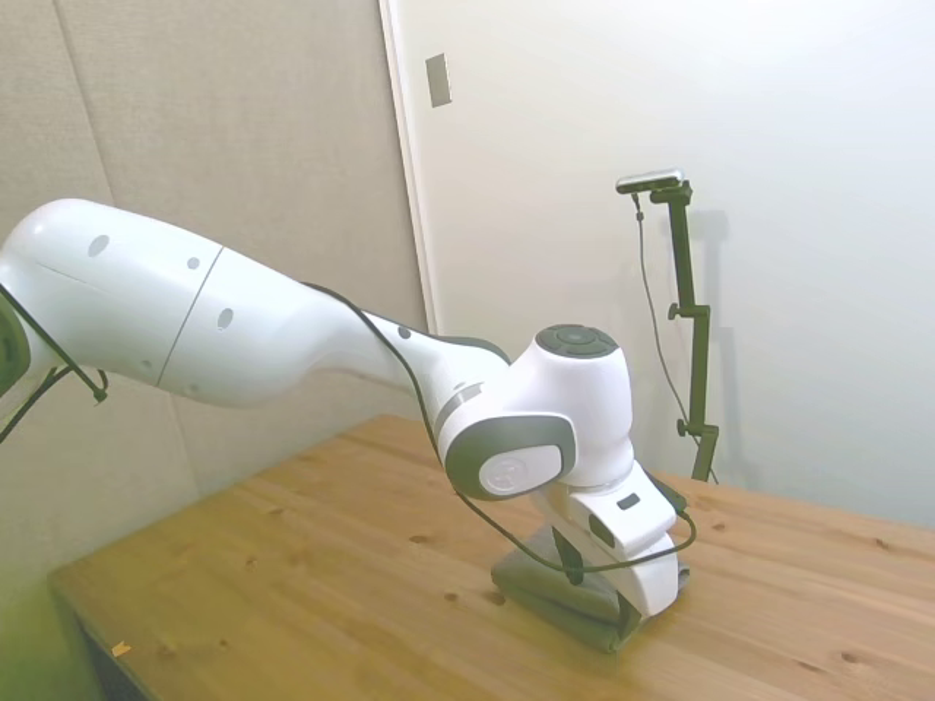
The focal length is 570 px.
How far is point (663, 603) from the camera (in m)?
0.51
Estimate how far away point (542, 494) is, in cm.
63.0
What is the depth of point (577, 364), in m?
0.46
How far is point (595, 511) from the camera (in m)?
0.50
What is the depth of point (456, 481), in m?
0.47
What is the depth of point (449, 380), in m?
0.53
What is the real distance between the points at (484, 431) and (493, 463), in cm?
2.7
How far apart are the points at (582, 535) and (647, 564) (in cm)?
9.5
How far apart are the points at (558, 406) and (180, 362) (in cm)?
27.8
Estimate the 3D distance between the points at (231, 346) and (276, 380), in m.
0.04
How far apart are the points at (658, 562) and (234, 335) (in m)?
0.39
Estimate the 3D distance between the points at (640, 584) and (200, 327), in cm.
41.0
